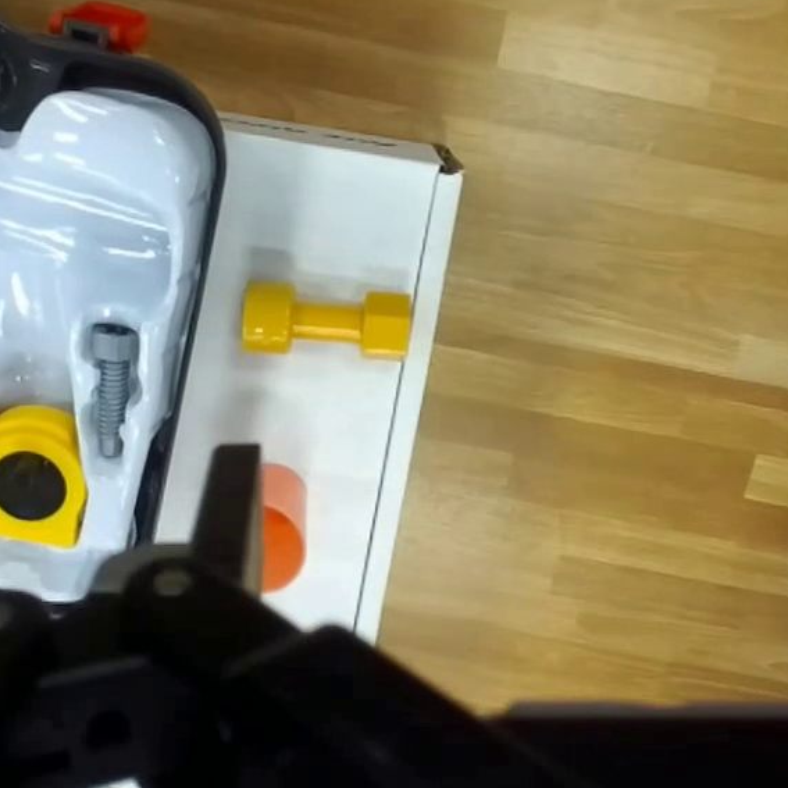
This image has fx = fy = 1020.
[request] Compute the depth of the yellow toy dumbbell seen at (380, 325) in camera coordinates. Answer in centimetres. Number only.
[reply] 40.8
